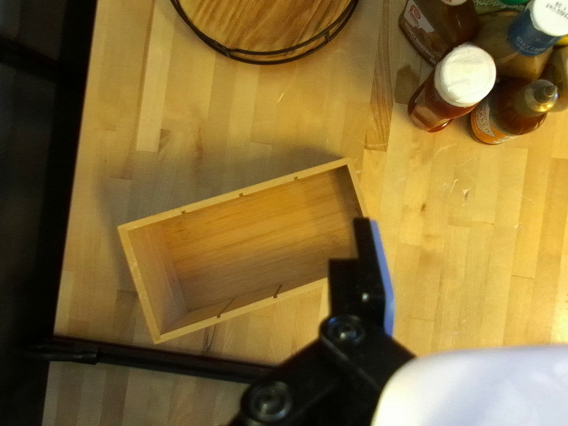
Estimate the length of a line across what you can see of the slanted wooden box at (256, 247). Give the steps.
True span ≈ 27.0 cm
Opposite edges: (135, 285), (363, 215)
Apparent span = √((363 - 135)² + (285 - 215)²) = 239 px
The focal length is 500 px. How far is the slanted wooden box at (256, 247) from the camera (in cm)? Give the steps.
Distance from the camera = focal length × true span / apparent span = 500 × 27.0 / 239 = 56.5 cm
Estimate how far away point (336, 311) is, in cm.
11.7
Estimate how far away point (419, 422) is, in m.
0.070
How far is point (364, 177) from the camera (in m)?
0.617
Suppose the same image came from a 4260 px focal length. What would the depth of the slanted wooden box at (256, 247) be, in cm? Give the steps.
Distance from the camera = focal length × true span / apparent span = 4260 × 27.0 / 239 = 481.3 cm
